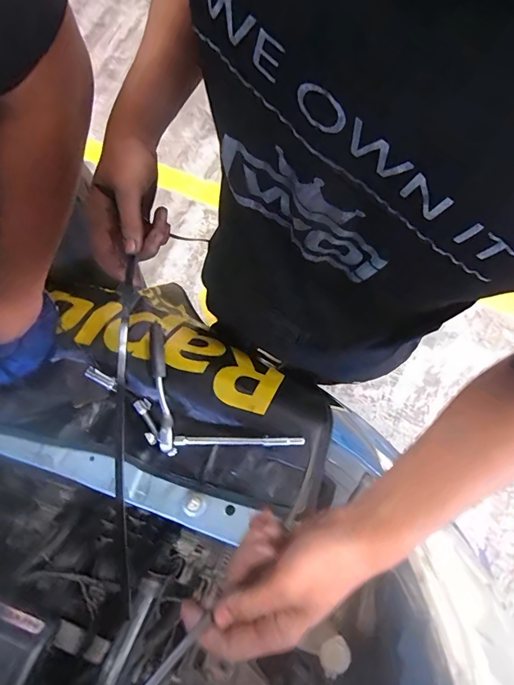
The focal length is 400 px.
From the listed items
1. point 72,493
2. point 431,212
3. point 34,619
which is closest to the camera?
point 431,212

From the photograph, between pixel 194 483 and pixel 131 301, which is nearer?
pixel 194 483

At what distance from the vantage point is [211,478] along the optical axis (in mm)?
612

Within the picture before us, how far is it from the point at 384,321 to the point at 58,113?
0.377m

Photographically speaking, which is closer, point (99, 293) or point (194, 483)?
point (194, 483)

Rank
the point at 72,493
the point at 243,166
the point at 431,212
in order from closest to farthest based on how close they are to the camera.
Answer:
1. the point at 431,212
2. the point at 243,166
3. the point at 72,493

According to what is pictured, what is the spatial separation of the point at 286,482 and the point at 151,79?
54.2cm

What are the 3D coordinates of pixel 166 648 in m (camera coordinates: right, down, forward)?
(-0.140, 0.473, 0.612)

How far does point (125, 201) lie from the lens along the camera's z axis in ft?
1.206

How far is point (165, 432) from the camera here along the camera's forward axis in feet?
2.038

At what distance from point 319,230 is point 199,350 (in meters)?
0.422

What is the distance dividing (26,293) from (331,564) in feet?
1.616

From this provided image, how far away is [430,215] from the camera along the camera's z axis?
235 millimetres

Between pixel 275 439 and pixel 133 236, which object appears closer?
pixel 133 236

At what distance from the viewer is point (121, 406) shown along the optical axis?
0.634 metres

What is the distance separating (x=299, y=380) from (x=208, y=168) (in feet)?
4.095

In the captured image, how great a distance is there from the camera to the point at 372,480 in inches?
25.17

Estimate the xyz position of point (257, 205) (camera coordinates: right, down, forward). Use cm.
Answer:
(0.1, -11.3, 32.4)

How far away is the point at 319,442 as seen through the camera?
2.038 ft

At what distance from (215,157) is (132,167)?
56.29 inches

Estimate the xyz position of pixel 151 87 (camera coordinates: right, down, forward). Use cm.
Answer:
(-10.2, -24.8, 38.6)

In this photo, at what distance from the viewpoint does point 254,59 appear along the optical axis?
8.93 inches

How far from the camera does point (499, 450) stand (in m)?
0.304
